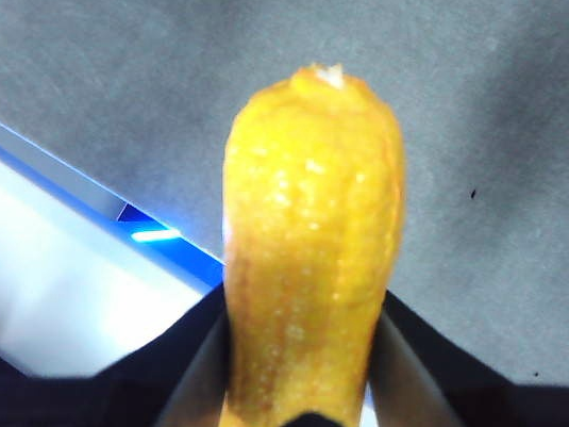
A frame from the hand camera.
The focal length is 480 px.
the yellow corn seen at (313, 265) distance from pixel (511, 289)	11 inches
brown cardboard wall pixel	not in view
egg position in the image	not in frame
